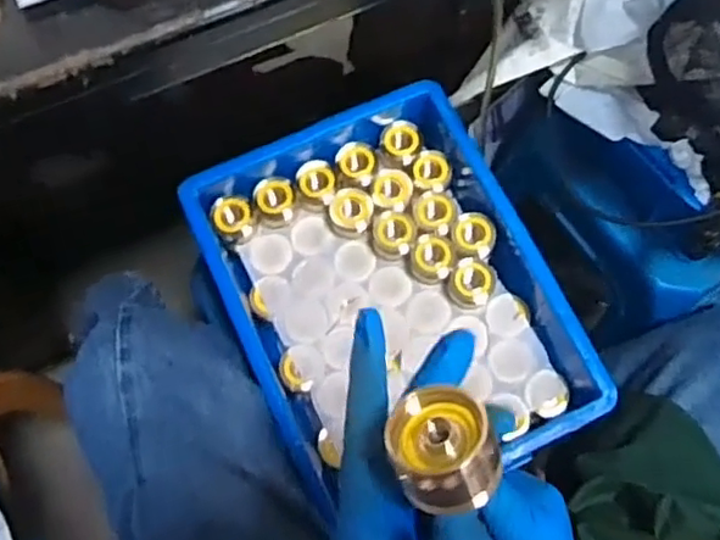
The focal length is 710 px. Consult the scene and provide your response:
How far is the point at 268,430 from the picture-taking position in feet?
1.760

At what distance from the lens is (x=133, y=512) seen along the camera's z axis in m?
0.490

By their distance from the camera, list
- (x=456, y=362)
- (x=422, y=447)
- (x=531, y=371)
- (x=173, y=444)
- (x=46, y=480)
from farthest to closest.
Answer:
1. (x=46, y=480)
2. (x=531, y=371)
3. (x=173, y=444)
4. (x=456, y=362)
5. (x=422, y=447)

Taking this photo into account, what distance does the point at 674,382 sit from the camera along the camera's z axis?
2.073 feet

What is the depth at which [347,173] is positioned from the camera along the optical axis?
679mm

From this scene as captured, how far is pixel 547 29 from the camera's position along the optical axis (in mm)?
684

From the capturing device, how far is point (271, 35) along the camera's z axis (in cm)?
64.5

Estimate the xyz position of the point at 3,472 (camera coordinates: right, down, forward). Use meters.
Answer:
(-0.351, 0.199, 0.715)

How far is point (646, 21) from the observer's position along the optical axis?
638 millimetres

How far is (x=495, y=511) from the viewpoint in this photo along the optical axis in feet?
1.010

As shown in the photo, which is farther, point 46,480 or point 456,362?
point 46,480

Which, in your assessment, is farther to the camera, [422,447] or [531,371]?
[531,371]

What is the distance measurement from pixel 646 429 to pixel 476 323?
6.85 inches

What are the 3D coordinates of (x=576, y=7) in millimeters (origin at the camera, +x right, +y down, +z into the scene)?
(210, -253, 676)

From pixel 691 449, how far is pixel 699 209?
21.4 cm

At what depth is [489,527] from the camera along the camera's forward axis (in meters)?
0.304

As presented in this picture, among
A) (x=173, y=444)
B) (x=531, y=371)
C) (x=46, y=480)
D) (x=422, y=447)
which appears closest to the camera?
(x=422, y=447)

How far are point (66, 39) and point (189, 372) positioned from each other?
0.785ft

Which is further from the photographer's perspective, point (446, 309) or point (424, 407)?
point (446, 309)

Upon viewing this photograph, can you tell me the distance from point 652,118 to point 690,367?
0.234 m

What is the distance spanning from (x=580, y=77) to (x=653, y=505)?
387 mm

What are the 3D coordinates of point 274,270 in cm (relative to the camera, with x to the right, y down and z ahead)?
(-8.0, 0.0, 66.8)

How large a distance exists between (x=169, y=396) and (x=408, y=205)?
0.970 ft
